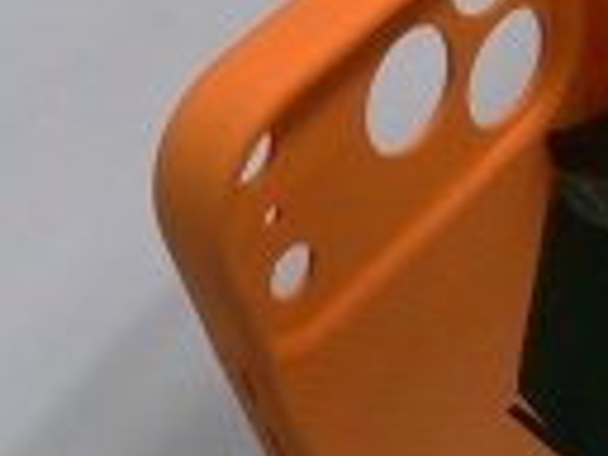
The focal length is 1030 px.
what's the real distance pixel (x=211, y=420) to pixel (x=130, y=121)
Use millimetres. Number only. 120
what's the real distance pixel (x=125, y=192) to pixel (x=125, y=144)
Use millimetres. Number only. 21
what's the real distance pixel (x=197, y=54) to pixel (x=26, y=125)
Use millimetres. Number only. 69
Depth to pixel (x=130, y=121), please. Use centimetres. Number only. 36.1
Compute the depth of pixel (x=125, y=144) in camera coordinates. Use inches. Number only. 13.9
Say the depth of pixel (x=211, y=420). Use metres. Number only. 0.291
